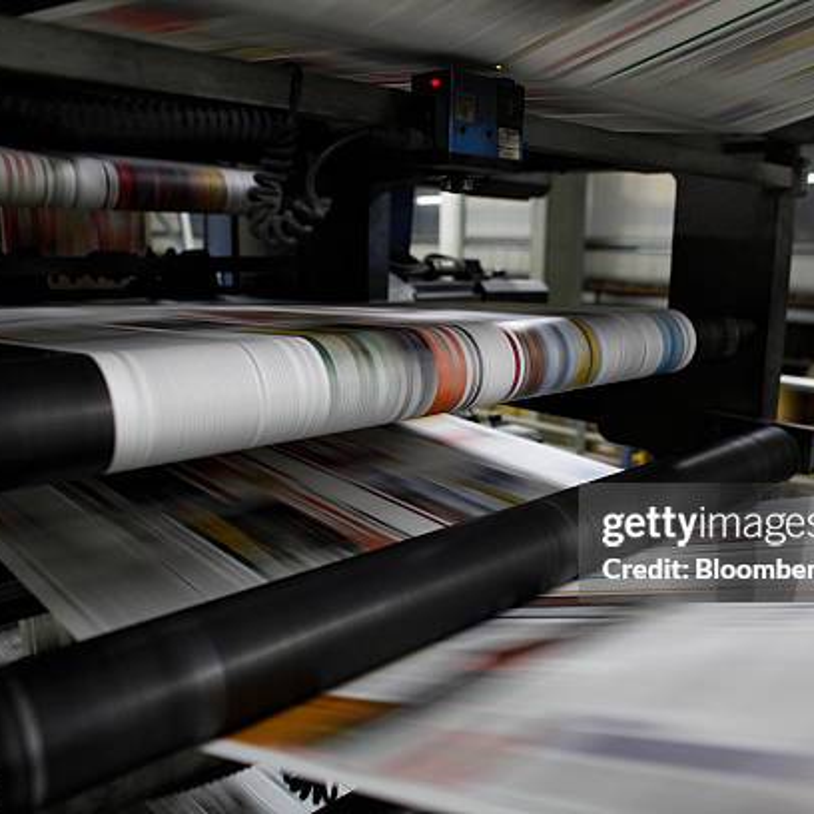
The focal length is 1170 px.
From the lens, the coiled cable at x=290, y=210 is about 4.7ft away.
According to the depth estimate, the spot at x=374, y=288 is 5.9ft from the camera.
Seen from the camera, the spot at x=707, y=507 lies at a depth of 4.3ft.
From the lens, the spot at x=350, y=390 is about 3.5ft away.
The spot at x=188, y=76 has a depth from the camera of 3.3ft.
